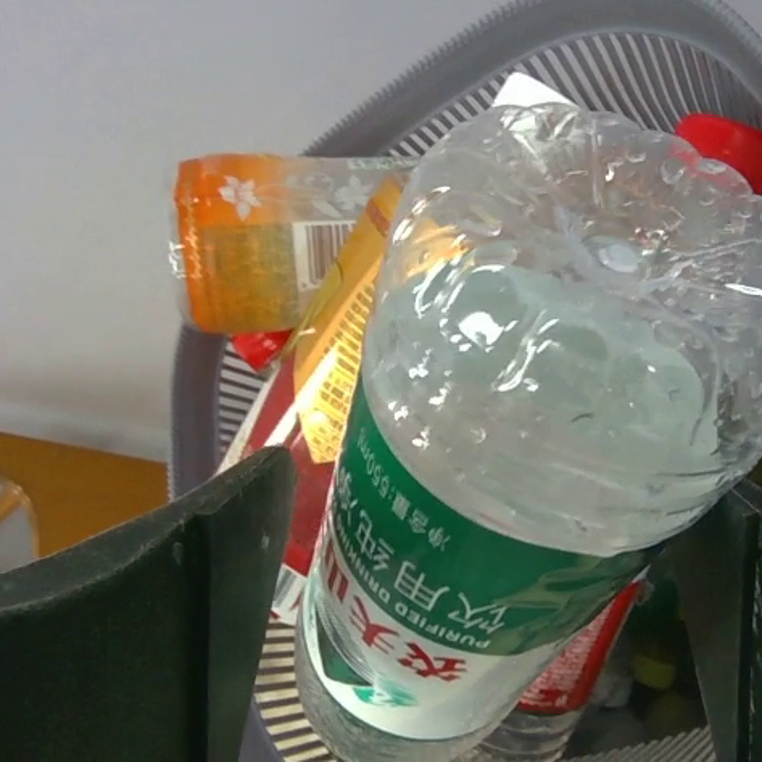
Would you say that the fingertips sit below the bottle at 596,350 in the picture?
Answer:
Yes.
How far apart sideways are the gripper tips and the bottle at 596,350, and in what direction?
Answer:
0.6 in right, more or less.
